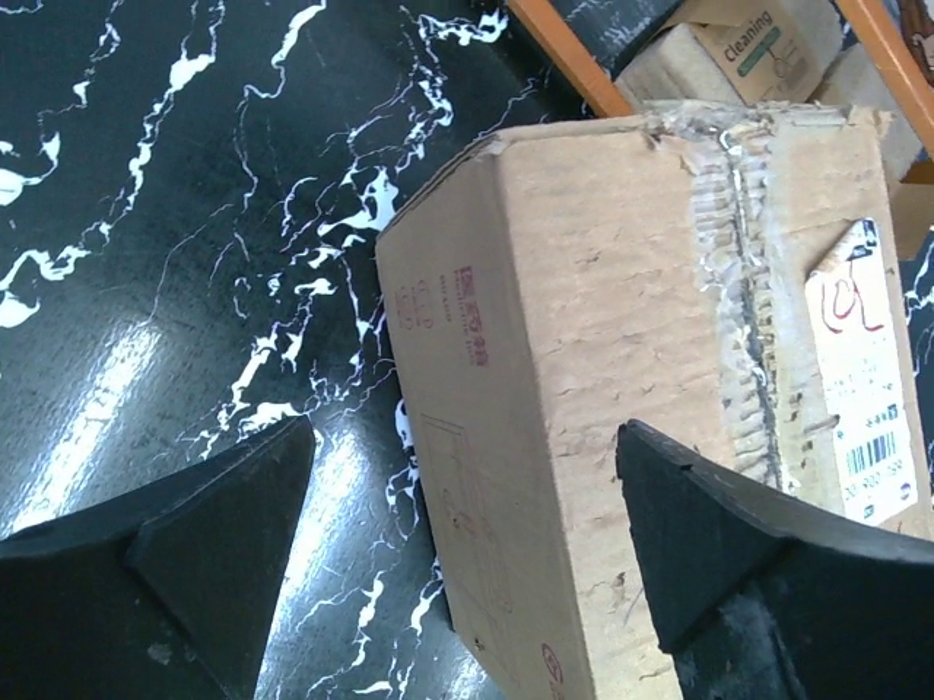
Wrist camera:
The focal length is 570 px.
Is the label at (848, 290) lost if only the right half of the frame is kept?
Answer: No.
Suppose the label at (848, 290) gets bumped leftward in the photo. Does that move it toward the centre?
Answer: Yes.
